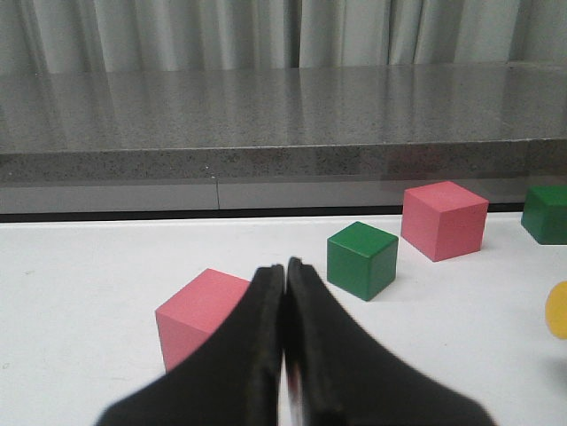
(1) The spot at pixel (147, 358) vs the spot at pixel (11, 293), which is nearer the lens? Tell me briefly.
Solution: Closer: the spot at pixel (147, 358)
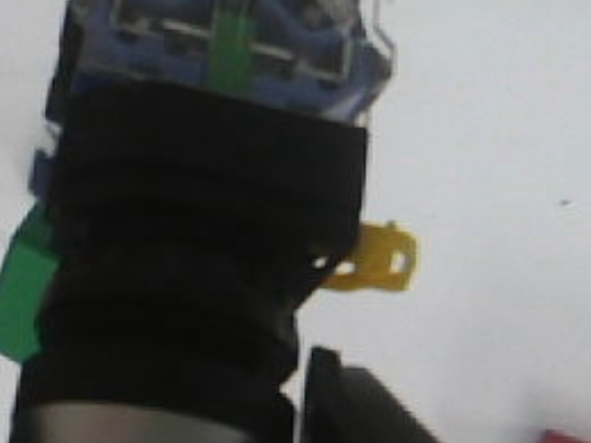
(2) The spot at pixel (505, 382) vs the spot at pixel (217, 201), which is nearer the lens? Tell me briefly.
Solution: Closer: the spot at pixel (217, 201)
